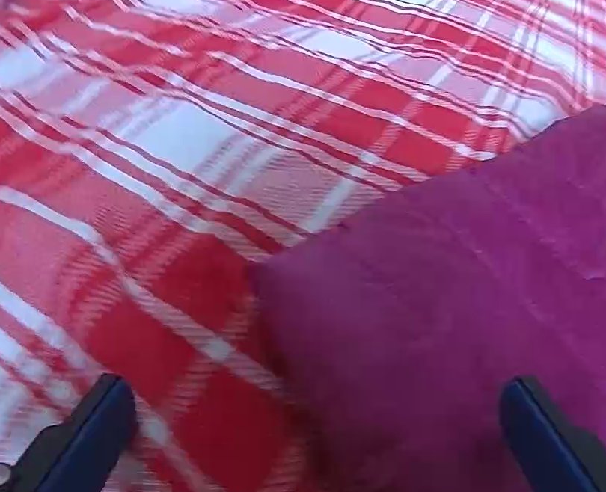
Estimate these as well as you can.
Q: I need the actual distance from the point at (49, 259) to the point at (392, 141), not the on-screen one. Report lengths in cm.
A: 15.1 cm
Q: Q: distance between the point at (536, 321) and the point at (143, 247) in cm?
A: 12.5 cm
Q: Which sits in front relative to the camera, the point at (143, 247) or the point at (392, 141)?
A: the point at (143, 247)
Q: Find which of the point at (49, 259) and the point at (539, 162) lies farther from the camera.
A: the point at (539, 162)
